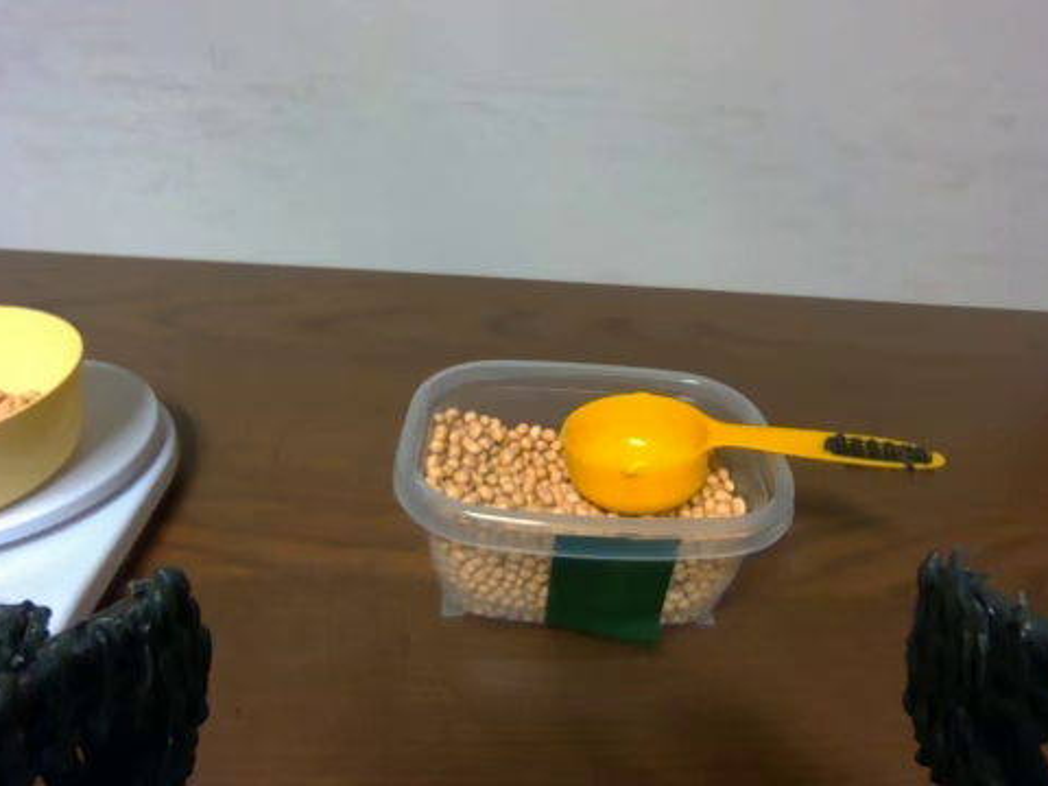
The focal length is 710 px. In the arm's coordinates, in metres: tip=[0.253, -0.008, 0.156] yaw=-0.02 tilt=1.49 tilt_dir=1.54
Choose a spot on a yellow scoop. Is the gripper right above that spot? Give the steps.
Yellow scoop: at (640, 437)
Where the gripper would land: below the picture
Offset right in the picture ≈ 0.044 m
Offset up in the picture ≈ 0.187 m
Picture right, in the arm's axes = (cos(yaw), sin(yaw)) = (cos(-0.02), sin(-0.02)) = (1.000, -0.020)
Picture up, in the arm's axes = (-sin(yaw), cos(yaw)) = (0.020, 1.000)
Move = offset right × picture right + offset up × picture up = 0.044 × (1.000, -0.020) + 0.187 × (0.020, 1.000) = (0.048, 0.186) m
Target = tip + move = (0.253, -0.008) + (0.048, 0.186) = (0.301, 0.178) m
Distance to move = √(0.048² + 0.186²) = 0.192 m
Lined up (within 0.02 m)? 0.192 ≥ 0.02, so no
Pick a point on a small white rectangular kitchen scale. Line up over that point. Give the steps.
Small white rectangular kitchen scale: at (38, 553)
Where the gripper would land: below the picture
Offset right in the picture ≈ -0.195 m
Offset up in the picture ≈ 0.144 m
Picture right, in the arm's axes = (cos(yaw), sin(yaw)) = (cos(-0.02), sin(-0.02)) = (1.000, -0.020)
Picture up, in the arm's axes = (-sin(yaw), cos(yaw)) = (0.020, 1.000)
Move = offset right × picture right + offset up × picture up = -0.195 × (1.000, -0.020) + 0.144 × (0.020, 1.000) = (-0.192, 0.148) m
Target = tip + move = (0.253, -0.008) + (-0.192, 0.148) = (0.061, 0.140) m
Distance to move = √((-0.192)² + 0.148²) = 0.242 m
Lined up before moving (within 0.02 m)? 0.242 ≥ 0.02, so no
